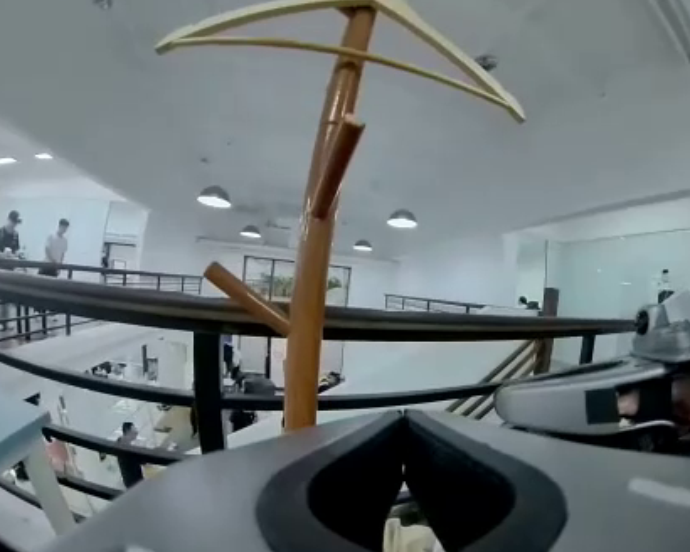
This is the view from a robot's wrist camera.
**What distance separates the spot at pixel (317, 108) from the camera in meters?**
about 3.12 meters

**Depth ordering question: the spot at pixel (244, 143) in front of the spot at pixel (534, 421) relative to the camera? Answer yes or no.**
no

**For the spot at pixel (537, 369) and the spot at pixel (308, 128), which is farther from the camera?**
the spot at pixel (308, 128)

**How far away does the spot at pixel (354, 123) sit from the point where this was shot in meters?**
about 0.16 meters

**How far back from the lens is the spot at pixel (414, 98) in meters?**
about 2.72 meters

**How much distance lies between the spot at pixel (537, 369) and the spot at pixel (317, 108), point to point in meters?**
about 4.39 meters

